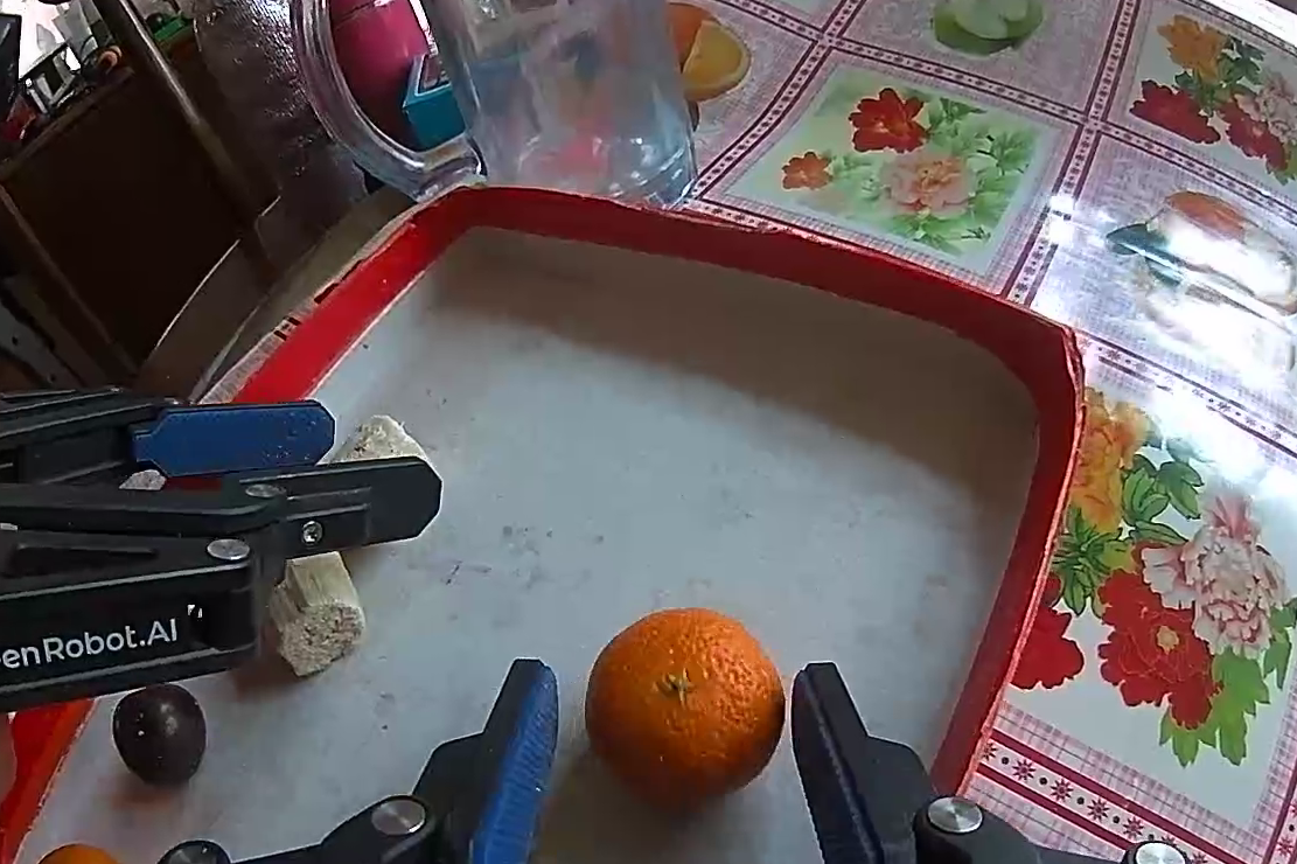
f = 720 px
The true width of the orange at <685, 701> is 0.035 m.
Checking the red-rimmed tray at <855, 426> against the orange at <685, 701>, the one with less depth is the orange.
